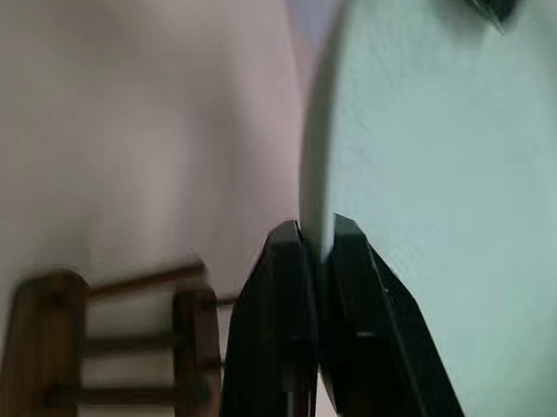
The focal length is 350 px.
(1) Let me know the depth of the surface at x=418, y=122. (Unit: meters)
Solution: Looks like 0.125 meters.
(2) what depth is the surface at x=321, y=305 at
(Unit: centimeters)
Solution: About 7.1 centimeters.
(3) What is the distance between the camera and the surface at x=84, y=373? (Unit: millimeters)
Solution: It's 171 millimeters away.
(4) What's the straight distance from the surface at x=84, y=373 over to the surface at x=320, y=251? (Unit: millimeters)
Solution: About 161 millimeters apart.
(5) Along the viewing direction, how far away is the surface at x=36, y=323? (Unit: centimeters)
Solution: It's 14.7 centimeters away.
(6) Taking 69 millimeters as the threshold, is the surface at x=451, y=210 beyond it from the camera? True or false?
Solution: true
